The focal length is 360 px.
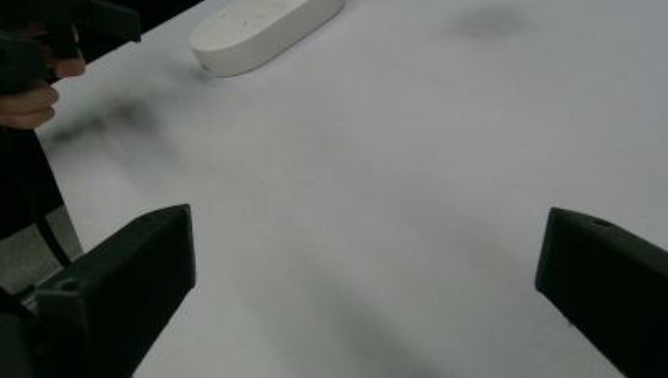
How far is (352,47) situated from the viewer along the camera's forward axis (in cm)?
32.0

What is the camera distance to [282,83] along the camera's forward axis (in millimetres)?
314

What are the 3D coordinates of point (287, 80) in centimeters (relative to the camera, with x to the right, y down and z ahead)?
(-4.1, -9.5, 31.4)

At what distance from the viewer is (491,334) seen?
0.488 feet

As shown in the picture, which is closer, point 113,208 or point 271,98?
point 113,208

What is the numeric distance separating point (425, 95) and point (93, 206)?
0.265 metres

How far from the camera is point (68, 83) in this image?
1.505 ft

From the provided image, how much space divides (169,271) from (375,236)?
126 mm

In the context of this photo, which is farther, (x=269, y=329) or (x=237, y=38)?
(x=237, y=38)

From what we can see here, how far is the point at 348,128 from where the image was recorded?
0.253 m

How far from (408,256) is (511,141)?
92mm

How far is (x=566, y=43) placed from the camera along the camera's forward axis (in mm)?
245

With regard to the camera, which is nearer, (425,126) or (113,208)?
(425,126)

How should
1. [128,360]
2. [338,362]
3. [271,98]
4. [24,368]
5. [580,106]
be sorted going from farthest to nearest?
[271,98], [580,106], [338,362], [128,360], [24,368]

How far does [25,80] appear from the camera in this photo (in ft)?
0.939

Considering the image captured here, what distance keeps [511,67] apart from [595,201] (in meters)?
0.116

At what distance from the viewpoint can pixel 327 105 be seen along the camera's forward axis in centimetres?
27.6

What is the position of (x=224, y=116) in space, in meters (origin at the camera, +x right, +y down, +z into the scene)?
(-0.093, -0.062, 0.305)

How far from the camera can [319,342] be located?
0.166 m

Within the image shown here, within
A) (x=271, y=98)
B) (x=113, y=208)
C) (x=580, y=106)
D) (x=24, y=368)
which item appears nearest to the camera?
(x=24, y=368)

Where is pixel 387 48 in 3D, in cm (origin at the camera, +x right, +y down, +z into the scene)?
(4.4, -11.8, 30.3)

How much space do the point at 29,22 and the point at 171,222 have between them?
1.026 feet

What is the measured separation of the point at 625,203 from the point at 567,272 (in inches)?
5.01
